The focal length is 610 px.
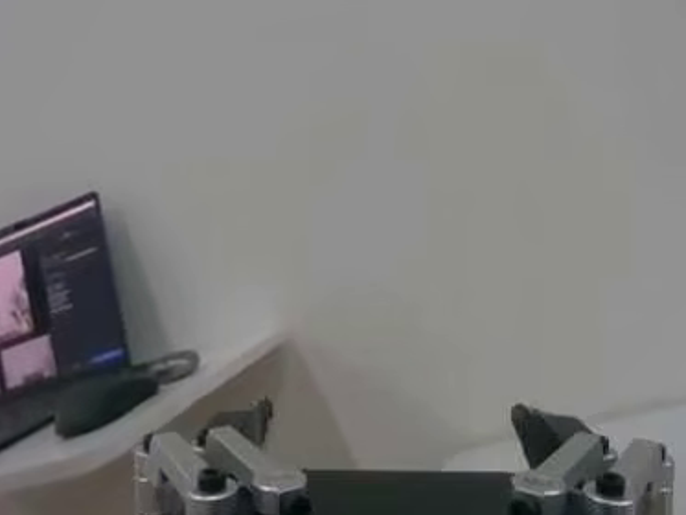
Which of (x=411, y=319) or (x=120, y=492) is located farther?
(x=120, y=492)

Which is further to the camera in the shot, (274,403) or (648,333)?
(274,403)

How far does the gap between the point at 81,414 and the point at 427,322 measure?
39.2cm

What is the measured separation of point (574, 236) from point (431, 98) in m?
0.225

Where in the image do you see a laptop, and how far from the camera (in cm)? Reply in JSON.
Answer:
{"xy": [21, 300], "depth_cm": 90.0}

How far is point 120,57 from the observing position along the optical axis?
831 mm

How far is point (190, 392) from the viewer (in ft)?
1.972

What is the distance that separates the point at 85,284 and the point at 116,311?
0.216ft

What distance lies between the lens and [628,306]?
0.653m

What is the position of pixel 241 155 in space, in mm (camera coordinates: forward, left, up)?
(791, 130, 132)

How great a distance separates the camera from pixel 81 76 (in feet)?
2.814

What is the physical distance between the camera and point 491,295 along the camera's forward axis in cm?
70.5

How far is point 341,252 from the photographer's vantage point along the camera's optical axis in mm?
763

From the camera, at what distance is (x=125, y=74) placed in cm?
83.2

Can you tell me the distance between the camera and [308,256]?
780 mm

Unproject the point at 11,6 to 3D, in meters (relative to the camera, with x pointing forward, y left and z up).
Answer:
(0.879, 0.469, 0.356)

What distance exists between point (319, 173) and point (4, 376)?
56.3 cm

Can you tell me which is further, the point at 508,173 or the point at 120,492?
the point at 120,492
